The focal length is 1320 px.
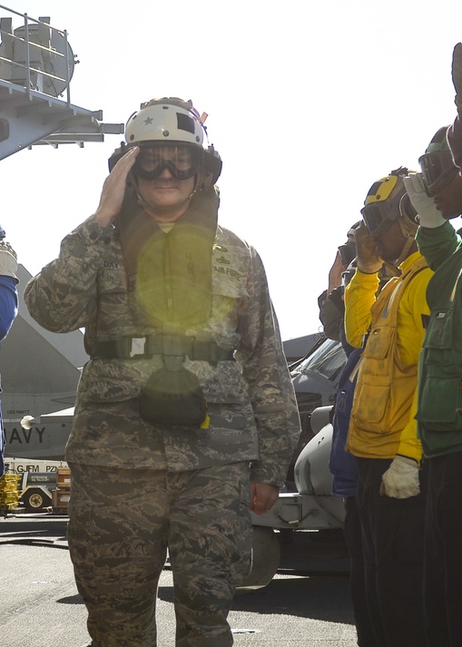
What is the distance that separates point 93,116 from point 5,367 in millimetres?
7127

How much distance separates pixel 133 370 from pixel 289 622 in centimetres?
531

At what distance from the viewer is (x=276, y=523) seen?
35.0 feet

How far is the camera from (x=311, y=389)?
12.2 m

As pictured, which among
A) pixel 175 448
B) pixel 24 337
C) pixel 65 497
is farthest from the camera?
pixel 24 337

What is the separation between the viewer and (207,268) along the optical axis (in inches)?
173

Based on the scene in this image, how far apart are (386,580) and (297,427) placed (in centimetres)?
122

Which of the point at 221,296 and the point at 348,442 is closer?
the point at 221,296

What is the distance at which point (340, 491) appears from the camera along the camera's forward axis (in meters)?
6.46

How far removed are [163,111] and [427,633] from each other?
6.49 feet

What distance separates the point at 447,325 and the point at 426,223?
666mm

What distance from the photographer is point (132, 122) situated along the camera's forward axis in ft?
14.6

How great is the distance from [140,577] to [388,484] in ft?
4.81

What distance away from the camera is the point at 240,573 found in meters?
4.17

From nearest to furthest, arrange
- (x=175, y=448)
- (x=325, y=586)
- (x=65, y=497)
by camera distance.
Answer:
(x=175, y=448) < (x=325, y=586) < (x=65, y=497)

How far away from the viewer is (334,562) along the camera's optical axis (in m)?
13.3

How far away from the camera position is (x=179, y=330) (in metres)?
4.32

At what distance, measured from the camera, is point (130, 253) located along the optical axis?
4402mm

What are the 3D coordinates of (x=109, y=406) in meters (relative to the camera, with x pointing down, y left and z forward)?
(0.27, 0.39, 4.26)

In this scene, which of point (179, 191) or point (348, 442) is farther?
point (348, 442)

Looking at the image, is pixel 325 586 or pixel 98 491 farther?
pixel 325 586

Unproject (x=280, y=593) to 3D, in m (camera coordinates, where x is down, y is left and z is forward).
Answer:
(2.30, -0.43, 11.11)

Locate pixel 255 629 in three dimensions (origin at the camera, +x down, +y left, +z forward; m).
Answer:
(2.06, -0.17, 8.78)
